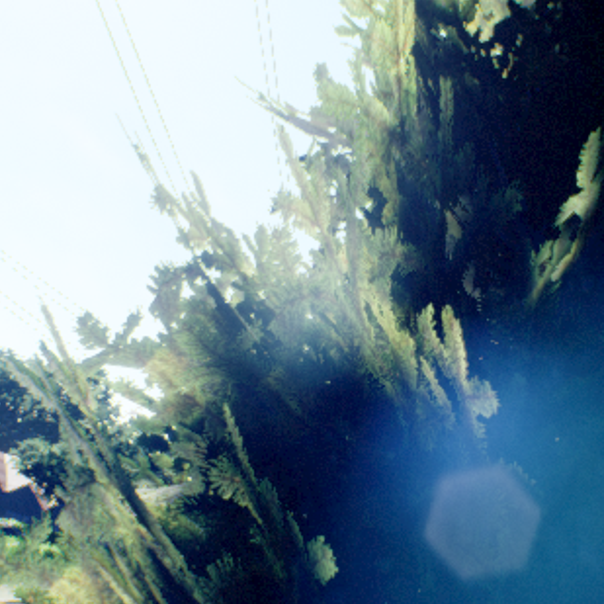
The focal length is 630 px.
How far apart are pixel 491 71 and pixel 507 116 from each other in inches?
7.8

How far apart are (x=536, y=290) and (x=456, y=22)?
1.24 meters

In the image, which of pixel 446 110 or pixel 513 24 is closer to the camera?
pixel 446 110

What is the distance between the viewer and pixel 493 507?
1.00 metres

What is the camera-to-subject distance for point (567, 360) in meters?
1.91

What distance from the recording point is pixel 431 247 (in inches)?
67.5

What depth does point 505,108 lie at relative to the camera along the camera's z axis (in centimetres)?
243

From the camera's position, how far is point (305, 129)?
293 centimetres

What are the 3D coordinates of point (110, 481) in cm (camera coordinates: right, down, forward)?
(-42, 41, 143)

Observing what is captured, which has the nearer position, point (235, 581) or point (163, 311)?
point (235, 581)

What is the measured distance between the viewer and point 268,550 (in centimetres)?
114

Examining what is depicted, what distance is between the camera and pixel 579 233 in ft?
4.82

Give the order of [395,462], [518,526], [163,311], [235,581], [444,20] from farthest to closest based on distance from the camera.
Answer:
[444,20], [163,311], [395,462], [518,526], [235,581]

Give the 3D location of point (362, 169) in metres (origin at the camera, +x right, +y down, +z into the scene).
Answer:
(0.11, -0.23, 1.12)

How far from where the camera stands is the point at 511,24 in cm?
242

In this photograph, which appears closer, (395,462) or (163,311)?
(395,462)

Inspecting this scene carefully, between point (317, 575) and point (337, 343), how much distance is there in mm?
637

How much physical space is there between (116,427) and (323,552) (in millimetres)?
65460

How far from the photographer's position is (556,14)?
2345 millimetres

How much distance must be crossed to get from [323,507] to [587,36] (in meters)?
1.80

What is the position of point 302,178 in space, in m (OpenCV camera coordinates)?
(0.01, -0.26, 1.39)

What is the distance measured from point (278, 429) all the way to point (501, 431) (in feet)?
1.69

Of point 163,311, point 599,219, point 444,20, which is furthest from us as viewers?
point 444,20
